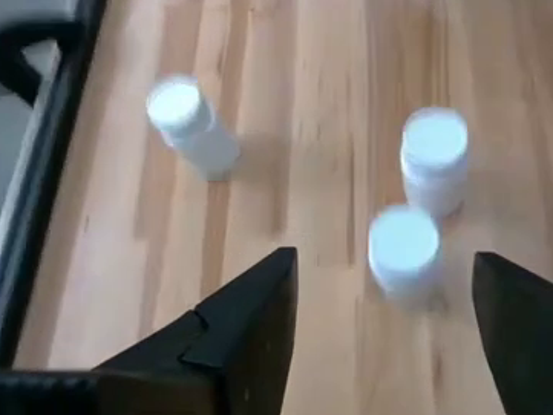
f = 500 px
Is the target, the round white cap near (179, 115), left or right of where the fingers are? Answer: Left
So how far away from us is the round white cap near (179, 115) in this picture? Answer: 30.6 centimeters
